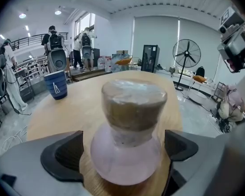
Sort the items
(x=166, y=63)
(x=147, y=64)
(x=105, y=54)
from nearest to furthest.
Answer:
(x=147, y=64)
(x=166, y=63)
(x=105, y=54)

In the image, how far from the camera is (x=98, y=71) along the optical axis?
8.473ft

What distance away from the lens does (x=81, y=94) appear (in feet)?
0.789

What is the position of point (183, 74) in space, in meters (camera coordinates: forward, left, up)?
(1.922, -2.343, 0.910)

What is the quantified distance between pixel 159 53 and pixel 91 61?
2.600m

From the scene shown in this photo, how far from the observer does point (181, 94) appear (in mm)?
1363

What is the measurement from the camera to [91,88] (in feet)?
0.949

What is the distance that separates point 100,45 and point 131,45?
71.66 inches

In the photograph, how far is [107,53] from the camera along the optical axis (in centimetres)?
307.0

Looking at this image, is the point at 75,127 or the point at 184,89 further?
the point at 184,89

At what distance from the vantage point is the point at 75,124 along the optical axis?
5.04 inches

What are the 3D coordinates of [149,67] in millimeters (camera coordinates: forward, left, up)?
(1706, -750, 874)

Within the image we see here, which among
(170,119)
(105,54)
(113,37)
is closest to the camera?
(170,119)

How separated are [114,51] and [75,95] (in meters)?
3.430

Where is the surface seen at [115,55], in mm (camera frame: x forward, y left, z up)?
(2307, 272, 1622)

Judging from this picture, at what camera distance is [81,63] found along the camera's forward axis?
8.366ft

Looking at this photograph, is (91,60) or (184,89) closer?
(184,89)

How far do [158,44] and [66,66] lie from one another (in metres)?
3.211

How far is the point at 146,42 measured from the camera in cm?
209.5

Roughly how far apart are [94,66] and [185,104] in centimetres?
365.7

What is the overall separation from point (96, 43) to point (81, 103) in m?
4.471

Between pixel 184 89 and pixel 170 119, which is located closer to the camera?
pixel 170 119

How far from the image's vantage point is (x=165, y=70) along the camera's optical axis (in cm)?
213.2
